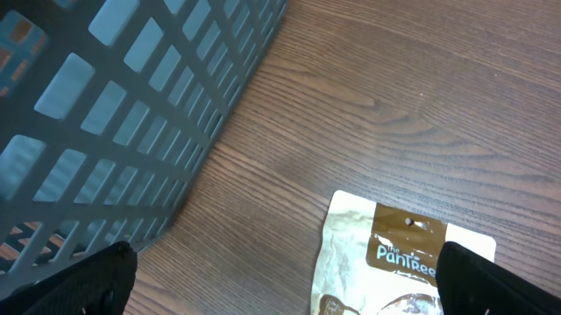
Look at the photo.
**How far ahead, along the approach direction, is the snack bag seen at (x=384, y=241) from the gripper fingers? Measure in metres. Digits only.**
0.133

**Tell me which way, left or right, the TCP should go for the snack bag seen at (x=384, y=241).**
right

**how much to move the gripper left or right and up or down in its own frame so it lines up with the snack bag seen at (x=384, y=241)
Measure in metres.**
right: 0.096, down: 0.113

